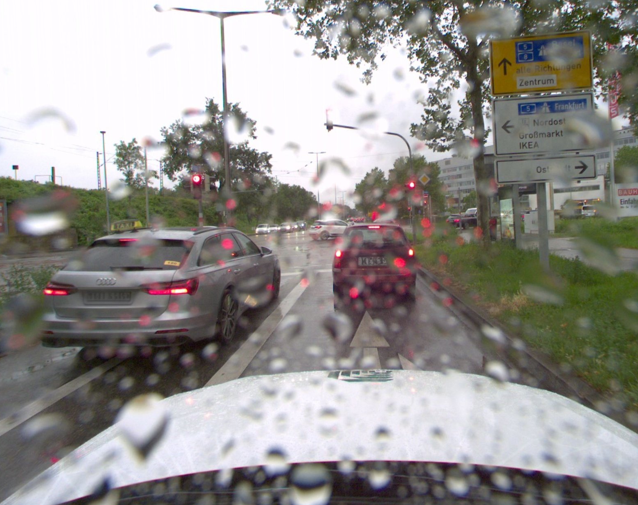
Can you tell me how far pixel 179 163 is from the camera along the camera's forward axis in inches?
2388

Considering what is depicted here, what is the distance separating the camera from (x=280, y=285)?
8.39m

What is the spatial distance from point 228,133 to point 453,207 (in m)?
11.5

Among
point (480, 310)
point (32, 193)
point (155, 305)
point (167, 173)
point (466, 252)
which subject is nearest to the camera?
point (155, 305)

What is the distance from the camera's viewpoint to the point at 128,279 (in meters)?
4.35

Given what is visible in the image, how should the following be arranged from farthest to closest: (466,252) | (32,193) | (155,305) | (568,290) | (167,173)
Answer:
(167,173) → (32,193) → (466,252) → (568,290) → (155,305)

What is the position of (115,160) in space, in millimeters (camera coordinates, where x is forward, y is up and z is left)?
(48966, 10910, 23865)

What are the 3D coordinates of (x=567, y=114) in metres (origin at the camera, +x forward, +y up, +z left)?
(7.21, 2.67, -4.92)

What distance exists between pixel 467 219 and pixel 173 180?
61557mm

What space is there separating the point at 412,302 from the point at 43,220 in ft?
123

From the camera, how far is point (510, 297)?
6.26m

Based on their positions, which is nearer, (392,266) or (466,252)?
(392,266)

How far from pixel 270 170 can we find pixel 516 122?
2437 inches

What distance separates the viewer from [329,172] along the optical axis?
24.2 feet

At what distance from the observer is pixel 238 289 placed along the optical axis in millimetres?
5548

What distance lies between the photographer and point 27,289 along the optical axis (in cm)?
797

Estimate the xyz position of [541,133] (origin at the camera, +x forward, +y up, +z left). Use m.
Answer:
(7.36, 2.33, -4.46)

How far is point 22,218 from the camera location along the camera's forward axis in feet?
114

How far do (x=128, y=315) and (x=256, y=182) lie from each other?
63.4 metres

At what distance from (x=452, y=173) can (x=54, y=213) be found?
37.6 metres

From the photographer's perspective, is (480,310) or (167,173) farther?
(167,173)

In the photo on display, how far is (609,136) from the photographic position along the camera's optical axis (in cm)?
692

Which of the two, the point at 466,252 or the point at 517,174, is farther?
the point at 466,252
